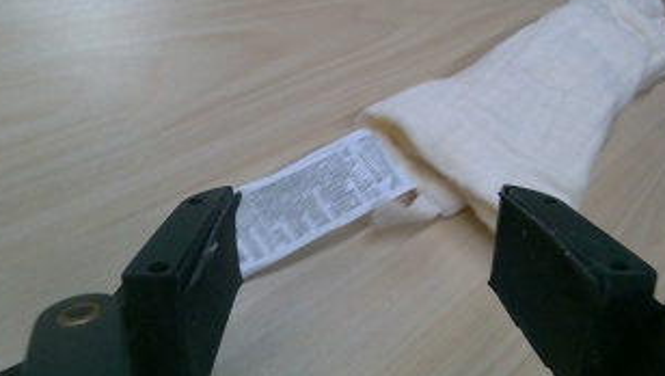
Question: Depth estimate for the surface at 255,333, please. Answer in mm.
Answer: 138 mm.

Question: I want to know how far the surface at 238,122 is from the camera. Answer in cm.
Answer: 18.6 cm.

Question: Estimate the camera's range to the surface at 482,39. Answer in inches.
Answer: 11.1 in.

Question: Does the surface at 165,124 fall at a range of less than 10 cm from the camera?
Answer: No.

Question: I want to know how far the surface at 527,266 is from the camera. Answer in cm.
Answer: 8.7 cm.

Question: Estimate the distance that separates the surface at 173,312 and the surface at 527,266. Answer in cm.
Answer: 6.2 cm.

